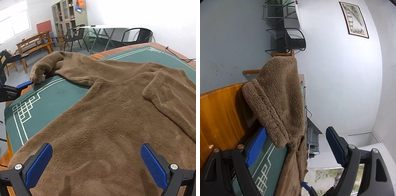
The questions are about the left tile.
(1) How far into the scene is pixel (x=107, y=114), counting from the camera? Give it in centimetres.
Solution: About 18.5 centimetres
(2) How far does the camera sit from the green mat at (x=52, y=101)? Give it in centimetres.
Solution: About 22.6 centimetres
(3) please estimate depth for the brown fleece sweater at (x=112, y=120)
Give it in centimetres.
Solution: About 17.5 centimetres
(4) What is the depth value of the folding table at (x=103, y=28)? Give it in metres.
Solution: About 1.693 metres
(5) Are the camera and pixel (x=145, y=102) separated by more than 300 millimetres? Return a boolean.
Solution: False
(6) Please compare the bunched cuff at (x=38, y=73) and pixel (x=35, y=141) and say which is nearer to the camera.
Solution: Pixel (x=35, y=141)
